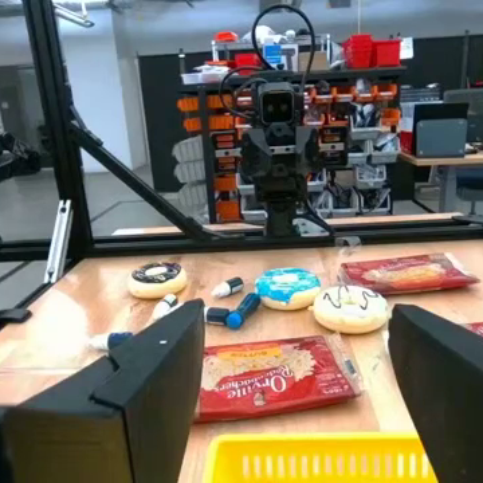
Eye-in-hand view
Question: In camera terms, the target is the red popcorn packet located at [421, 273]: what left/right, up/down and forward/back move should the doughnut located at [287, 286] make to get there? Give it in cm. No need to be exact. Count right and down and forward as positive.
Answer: (+19, -1, +6)

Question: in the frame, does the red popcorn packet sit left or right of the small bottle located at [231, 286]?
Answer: right

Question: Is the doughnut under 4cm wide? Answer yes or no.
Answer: no

